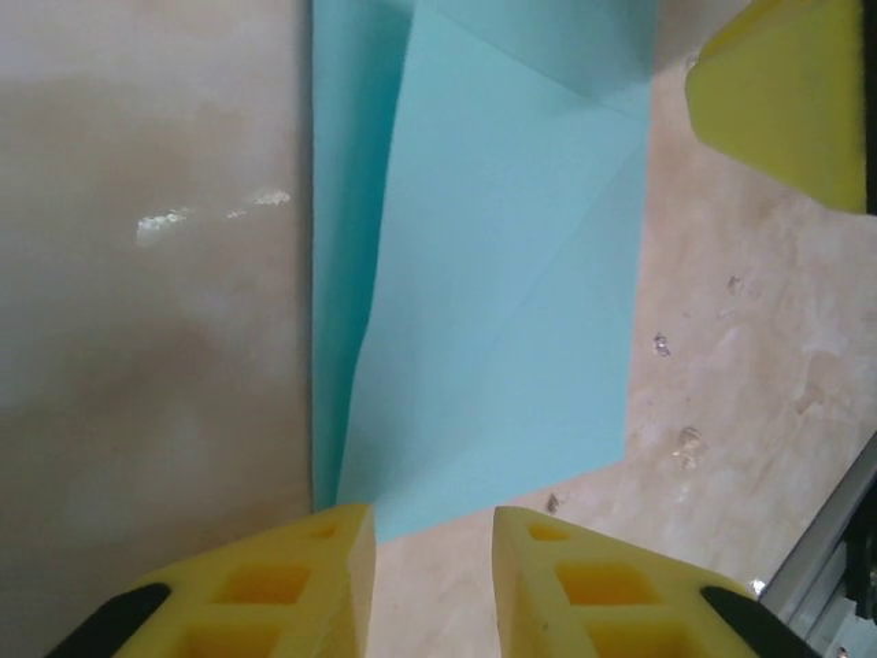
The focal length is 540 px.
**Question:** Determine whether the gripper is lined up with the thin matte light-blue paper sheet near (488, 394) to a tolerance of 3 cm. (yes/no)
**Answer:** Yes.

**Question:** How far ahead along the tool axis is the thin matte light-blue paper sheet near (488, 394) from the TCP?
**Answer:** 3.2 cm.

